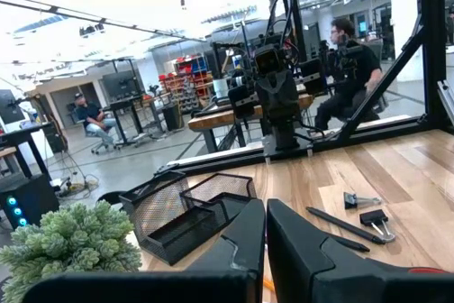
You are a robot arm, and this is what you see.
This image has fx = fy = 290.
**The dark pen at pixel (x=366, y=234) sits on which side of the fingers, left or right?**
right

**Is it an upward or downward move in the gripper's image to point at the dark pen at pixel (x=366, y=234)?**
down

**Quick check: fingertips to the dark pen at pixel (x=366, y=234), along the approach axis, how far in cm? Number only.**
23.8

